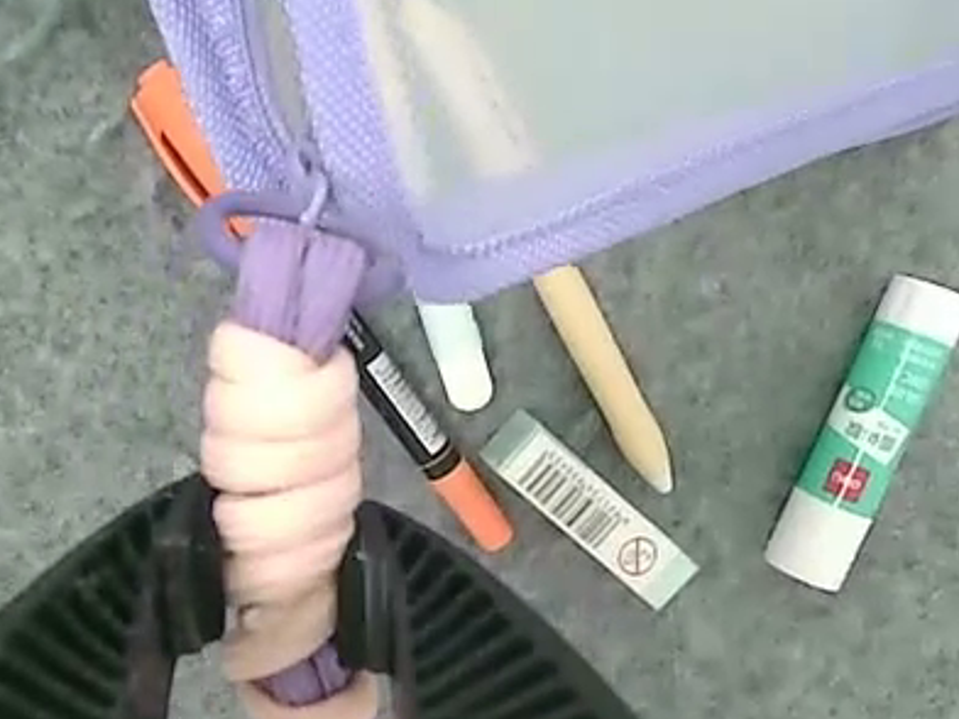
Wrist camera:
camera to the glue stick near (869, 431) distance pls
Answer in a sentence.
The glue stick near (869, 431) sits 27.8 centimeters from the camera.
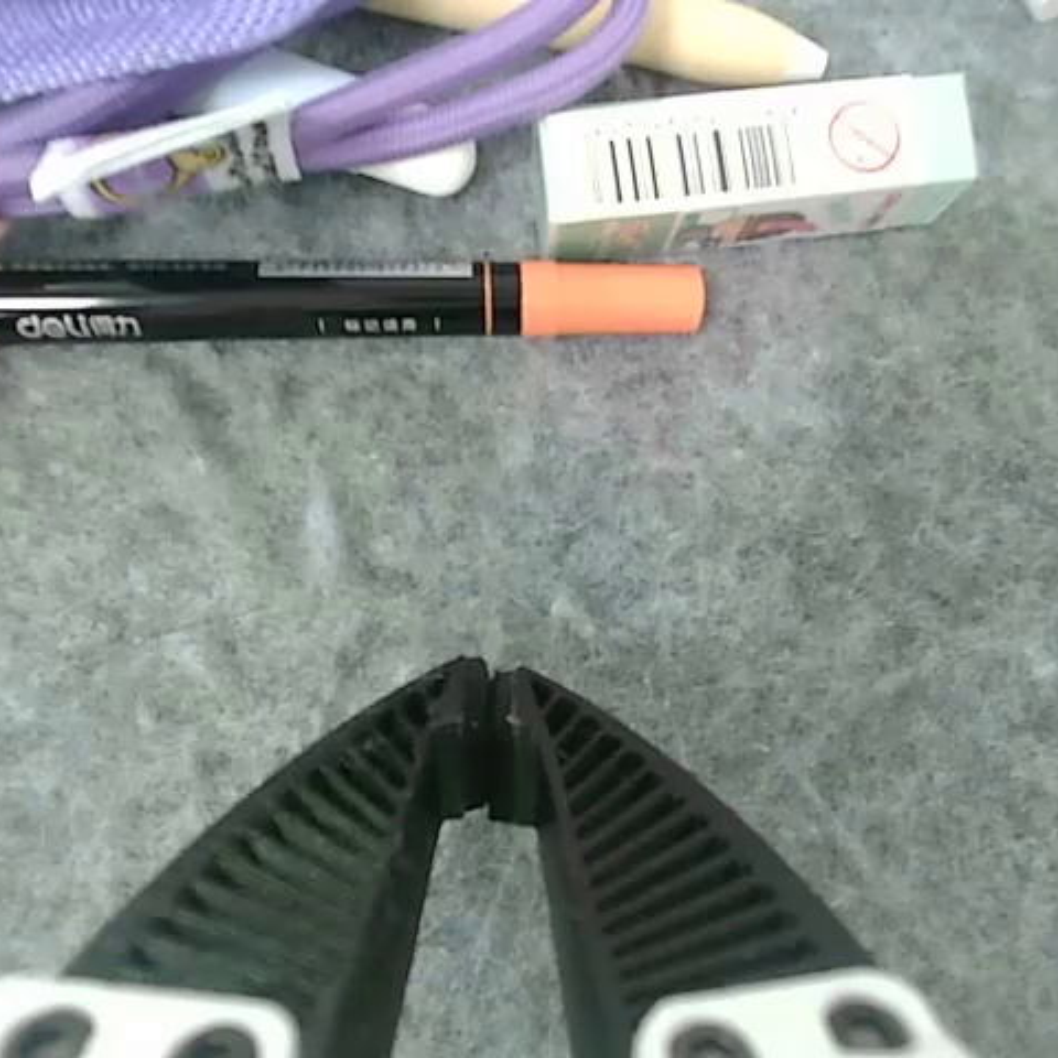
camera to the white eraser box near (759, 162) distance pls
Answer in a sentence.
The white eraser box near (759, 162) sits 13.6 centimeters from the camera.
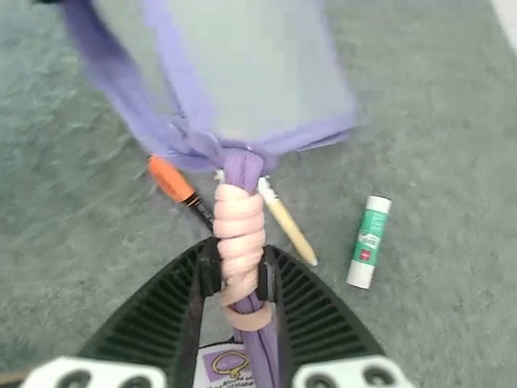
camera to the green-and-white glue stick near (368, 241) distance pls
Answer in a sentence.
The green-and-white glue stick near (368, 241) sits 32.2 centimeters from the camera.
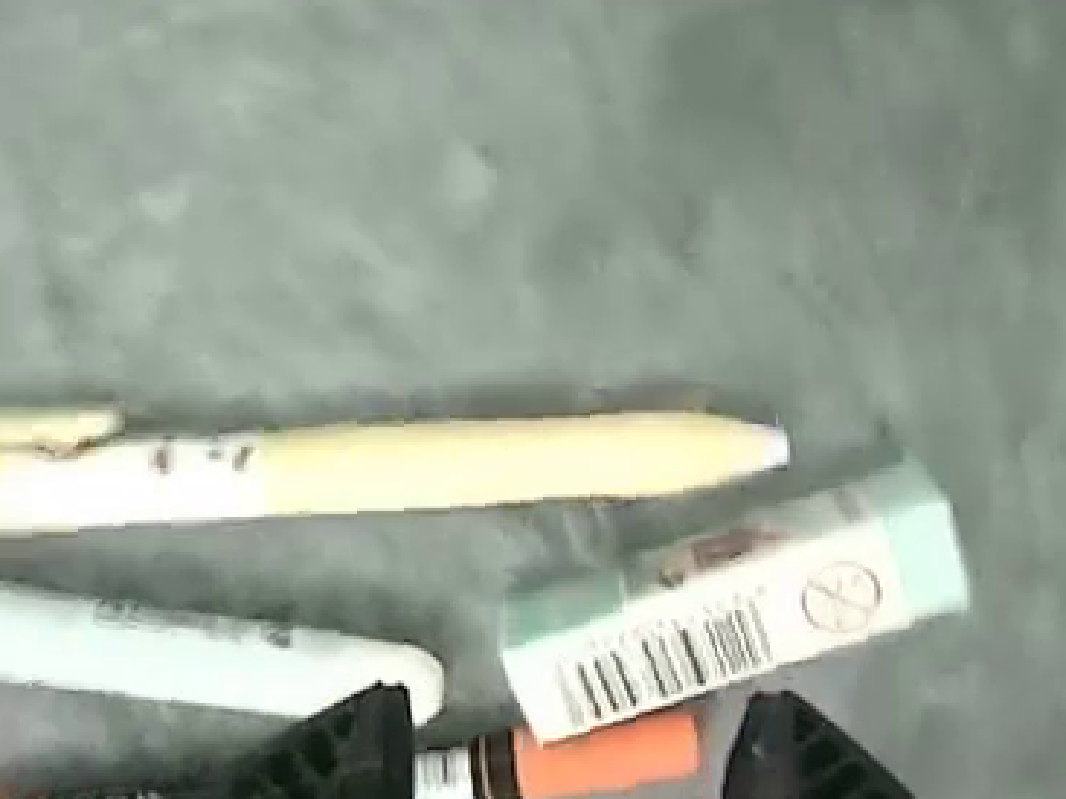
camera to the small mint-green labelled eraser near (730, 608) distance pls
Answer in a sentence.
The small mint-green labelled eraser near (730, 608) sits 17.0 centimeters from the camera.
